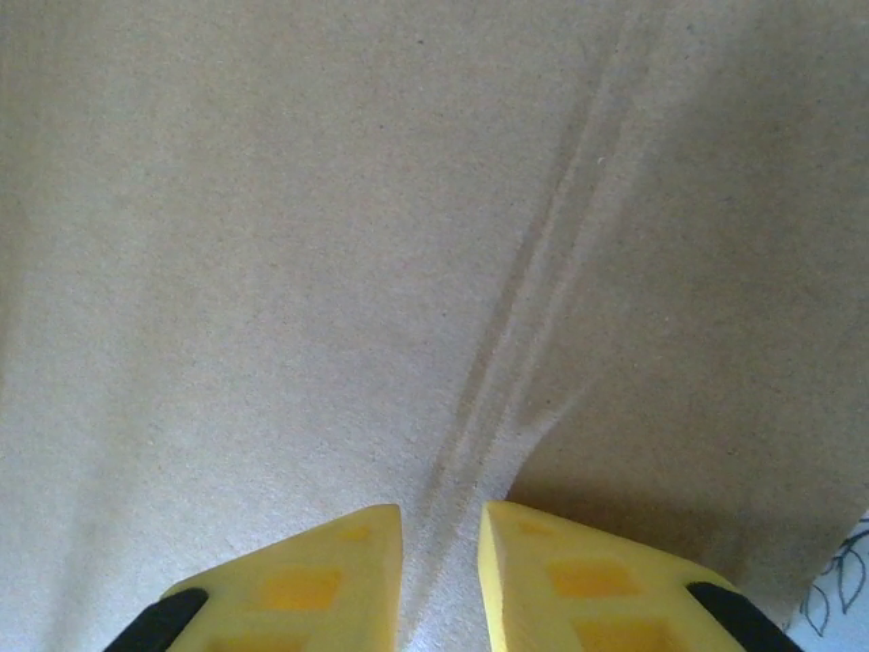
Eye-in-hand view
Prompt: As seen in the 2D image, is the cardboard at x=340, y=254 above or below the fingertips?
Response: above

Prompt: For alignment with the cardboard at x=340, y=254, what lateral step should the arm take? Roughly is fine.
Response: left: 2 centimeters

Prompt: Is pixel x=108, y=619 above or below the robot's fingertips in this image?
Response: below

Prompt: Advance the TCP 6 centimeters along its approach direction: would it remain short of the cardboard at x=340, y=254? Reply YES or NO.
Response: NO

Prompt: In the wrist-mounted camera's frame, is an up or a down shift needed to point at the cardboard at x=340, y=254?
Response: up

